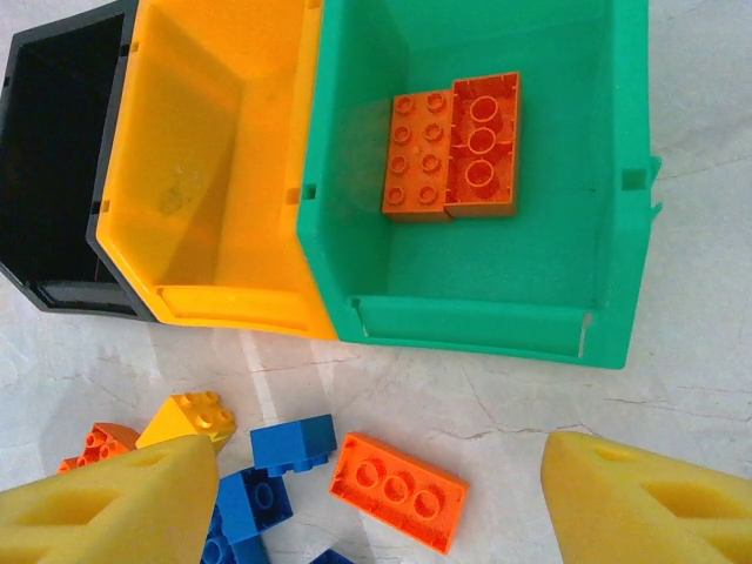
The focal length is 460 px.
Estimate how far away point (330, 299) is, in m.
0.201
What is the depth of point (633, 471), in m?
0.071
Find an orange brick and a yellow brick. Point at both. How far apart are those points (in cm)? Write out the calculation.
Orange brick: pixel (408, 494), depth ≈ 21.5 cm
Yellow brick: pixel (186, 414), depth ≈ 25.6 cm
Difference in the image plane ≈ 12.3 cm
Depth difference = 25.6 - 21.5 = 4.1 cm
Total distance = sqrt(difference in the image plane^2 + depth difference^2) = sqrt(12.3^2 + 4.1^2) = 13.0 cm
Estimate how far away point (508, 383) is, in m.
0.217
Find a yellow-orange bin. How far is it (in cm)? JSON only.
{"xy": [202, 199], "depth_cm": 28.4}
